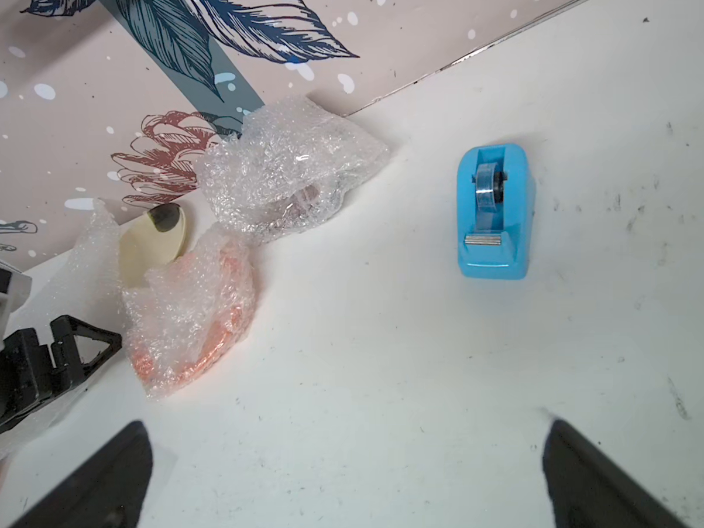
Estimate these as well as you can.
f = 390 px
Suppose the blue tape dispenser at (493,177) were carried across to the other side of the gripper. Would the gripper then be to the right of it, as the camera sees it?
Yes

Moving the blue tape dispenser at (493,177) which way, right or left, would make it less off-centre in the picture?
Left

